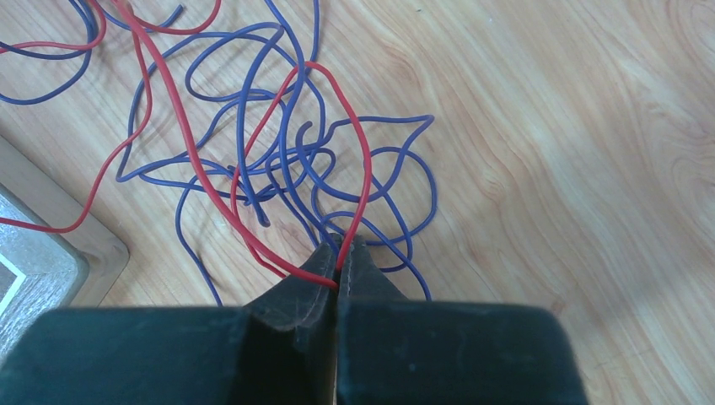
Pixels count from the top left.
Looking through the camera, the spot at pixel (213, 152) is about 6.2 inches away.
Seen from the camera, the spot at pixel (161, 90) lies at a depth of 6.2 inches.
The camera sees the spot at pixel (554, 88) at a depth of 5.3 inches.
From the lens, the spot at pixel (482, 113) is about 5.5 inches away.
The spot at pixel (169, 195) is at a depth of 6.4 inches.
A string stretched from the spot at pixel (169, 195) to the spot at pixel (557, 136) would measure 6.5 inches.
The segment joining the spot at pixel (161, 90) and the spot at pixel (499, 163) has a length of 5.7 inches.
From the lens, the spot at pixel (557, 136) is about 5.3 inches away.
